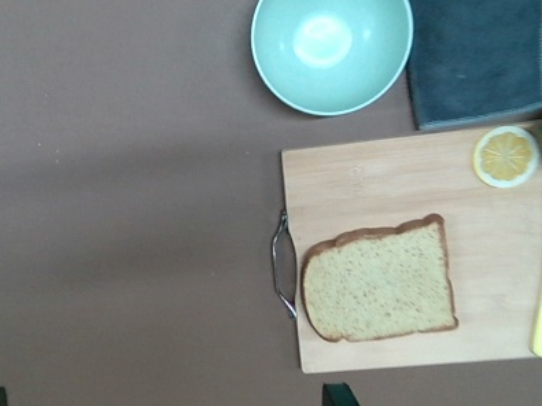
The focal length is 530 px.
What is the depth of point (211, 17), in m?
0.494
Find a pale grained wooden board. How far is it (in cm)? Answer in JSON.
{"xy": [378, 183], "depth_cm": 50.8}
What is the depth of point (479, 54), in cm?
48.1
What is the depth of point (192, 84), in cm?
50.9
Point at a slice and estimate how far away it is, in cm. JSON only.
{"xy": [373, 283], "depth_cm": 52.4}
